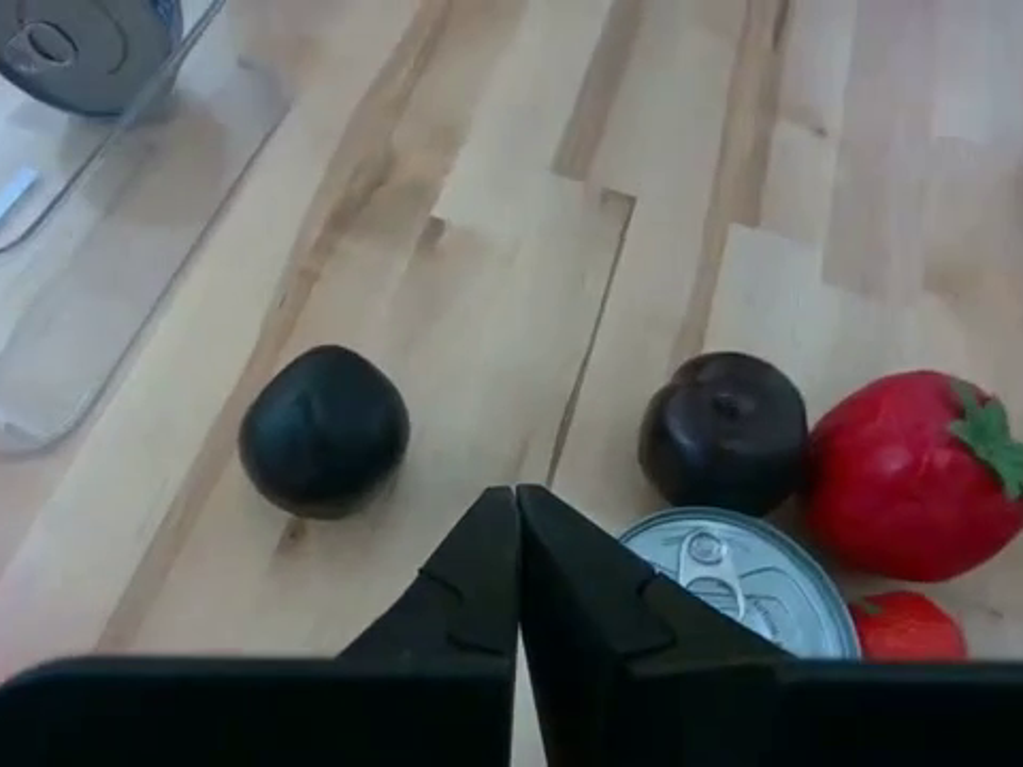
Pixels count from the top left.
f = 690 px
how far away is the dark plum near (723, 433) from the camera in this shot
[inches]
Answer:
8.6 inches
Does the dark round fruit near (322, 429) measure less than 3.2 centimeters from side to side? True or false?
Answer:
False
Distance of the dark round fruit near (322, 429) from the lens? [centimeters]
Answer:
21.5 centimeters
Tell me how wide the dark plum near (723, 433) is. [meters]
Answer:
0.051 meters
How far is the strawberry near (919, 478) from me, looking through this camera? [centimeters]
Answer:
20.4 centimeters
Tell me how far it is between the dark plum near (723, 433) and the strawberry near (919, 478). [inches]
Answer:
2.2 inches
